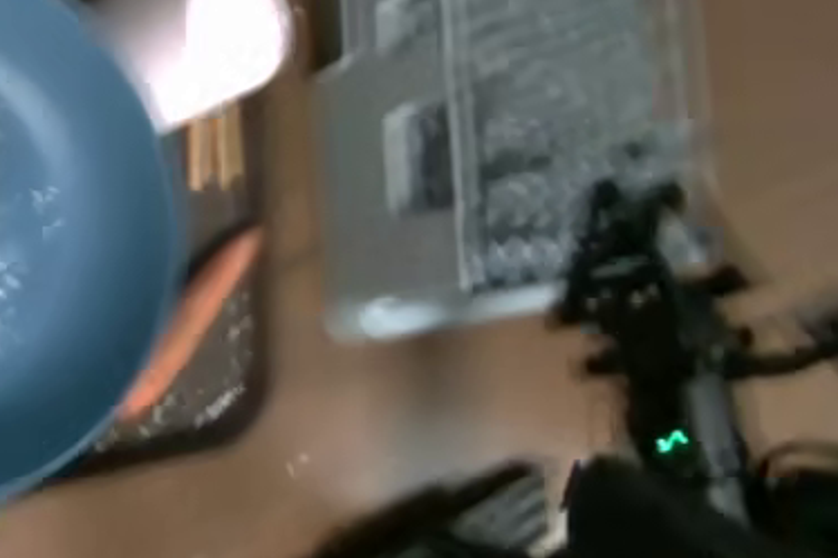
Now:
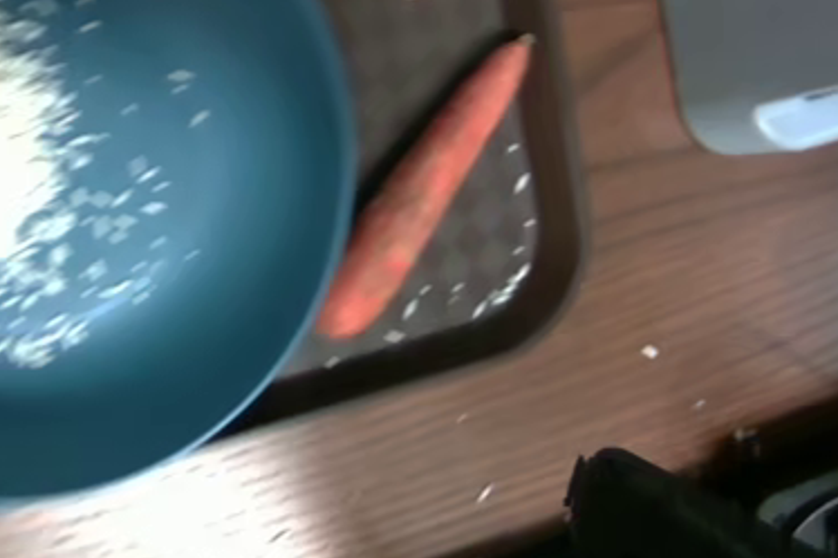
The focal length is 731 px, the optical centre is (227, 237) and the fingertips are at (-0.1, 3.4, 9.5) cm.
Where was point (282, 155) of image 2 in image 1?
[120, 263]
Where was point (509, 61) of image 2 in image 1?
[250, 240]
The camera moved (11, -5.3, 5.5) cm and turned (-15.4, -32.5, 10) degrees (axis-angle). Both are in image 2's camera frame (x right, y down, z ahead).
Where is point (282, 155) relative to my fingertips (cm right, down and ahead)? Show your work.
In image 1: (120, 263)
Lens distortion: small
Corrected for the turn = (120, 263) rotated by (15.4, 32.5, -10) degrees = (546, 32)
Shift in x = 546 - 282 = 264 px
Pixels from centre = 546 - 227 = 319 px
Depth = (focal length · move right - pixels from centre · move ahead) / shift = (731 · 11 - 319 · 5.5) / 264 = (8041 - 1754.5) / 264 = 6286.5 / 264 = 23.8 cm
Right of the camera = (x - centre x) · depth / focal length = (282 - 227) · 23.8 / 731 = 1.8 cm
Down from the camera = (y - centre y) · depth / focal length = (155 - 237) · 23.8 / 731 = -2.7 cm
From the fingertips = (right, down, depth) - fingertips = (1.8, -2.7, 23.8) - (-0.1, 3.4, 9.5) = (1.9, -6.1, 14.3) cm
Between the fingers? no
